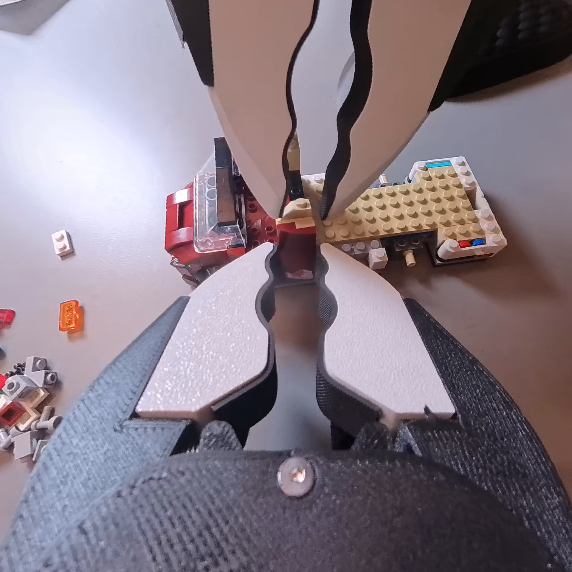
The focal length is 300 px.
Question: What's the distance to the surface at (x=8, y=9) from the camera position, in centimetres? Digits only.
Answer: 30.0

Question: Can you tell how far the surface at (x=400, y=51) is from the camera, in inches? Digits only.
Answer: 3.2

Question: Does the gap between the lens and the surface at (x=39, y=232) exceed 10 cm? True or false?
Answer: true

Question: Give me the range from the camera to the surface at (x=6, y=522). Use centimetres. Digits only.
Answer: 14.4

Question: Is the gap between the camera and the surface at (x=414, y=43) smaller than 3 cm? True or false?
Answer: false

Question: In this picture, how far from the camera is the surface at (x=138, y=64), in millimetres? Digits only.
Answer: 260

